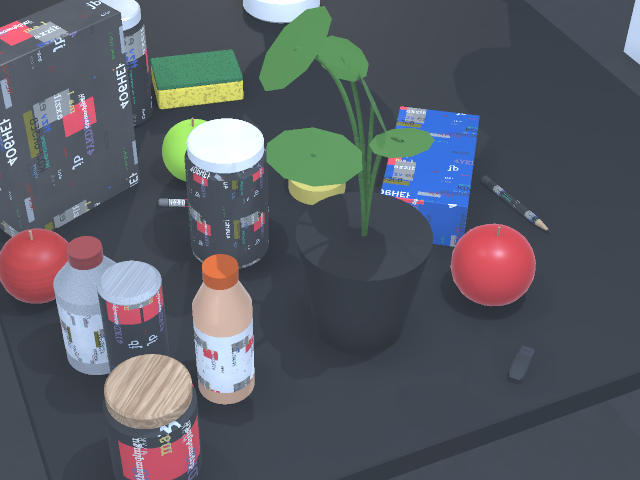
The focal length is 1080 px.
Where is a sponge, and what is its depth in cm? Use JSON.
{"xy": [196, 79], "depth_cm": 130.4}
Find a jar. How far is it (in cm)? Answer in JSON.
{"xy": [227, 191], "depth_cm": 102.2}
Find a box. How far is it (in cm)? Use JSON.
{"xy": [436, 171], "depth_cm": 113.6}
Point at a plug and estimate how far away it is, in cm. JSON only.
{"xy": [520, 364], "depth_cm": 99.4}
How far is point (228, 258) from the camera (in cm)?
89.5
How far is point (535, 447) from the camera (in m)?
1.828
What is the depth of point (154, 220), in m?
1.153
